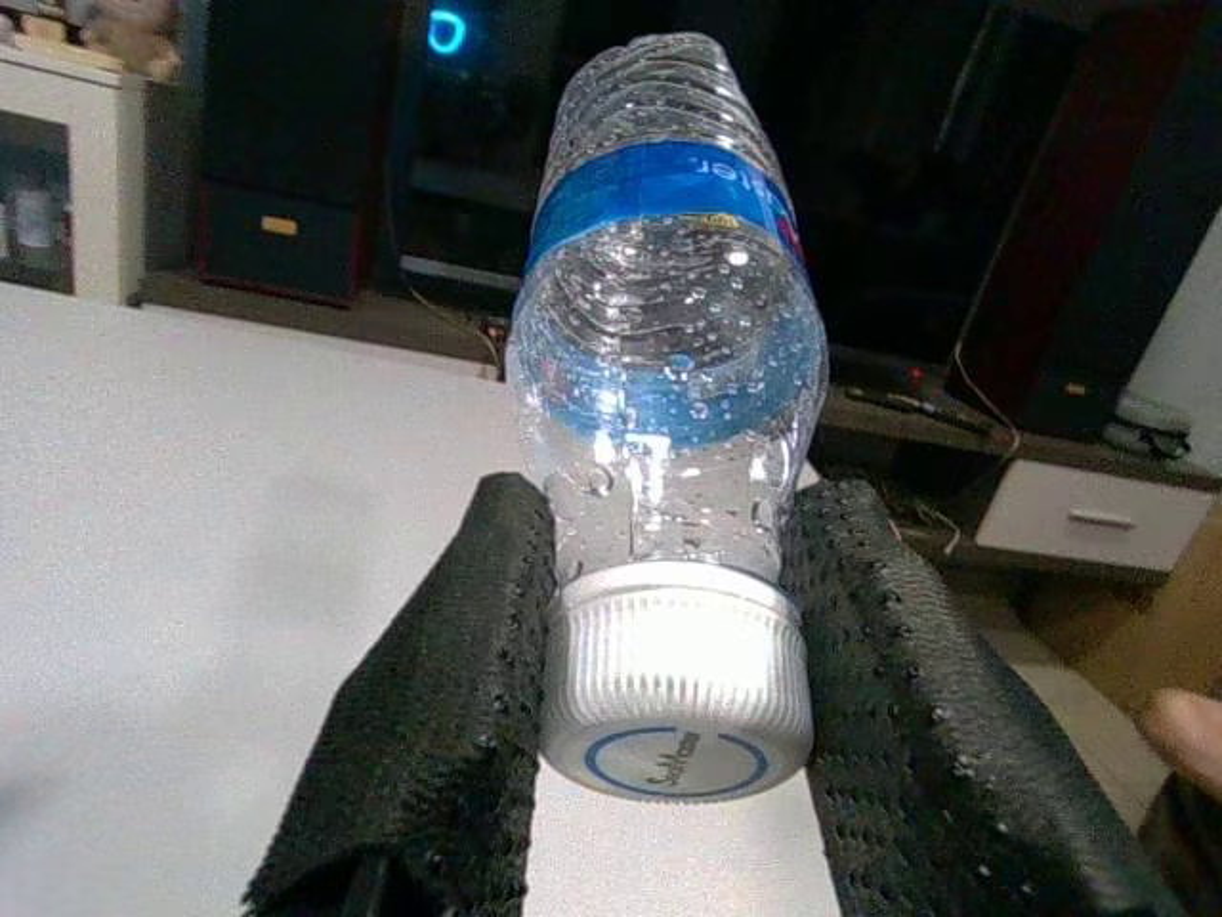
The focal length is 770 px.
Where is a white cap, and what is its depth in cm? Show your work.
Position in the image: (676, 698)
Edge pixels: (547, 682), (806, 682)
Apparent size = 806 - 547 = 259 px
Real size ≈ 2.7 cm
Depth = focal length * real size / apparent size = 770 * 2.7 / 259 = 8.0 cm
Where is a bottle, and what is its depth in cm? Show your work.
Position in the image: (669, 344)
Edge pixels: (520, 416), (814, 416)
Apparent size = 814 - 520 = 294 px
Real size ≈ 4.4 cm
Depth = focal length * real size / apparent size = 770 * 4.4 / 294 = 11.5 cm
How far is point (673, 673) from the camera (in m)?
0.07
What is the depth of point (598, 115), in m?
0.15
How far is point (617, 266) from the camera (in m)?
0.11
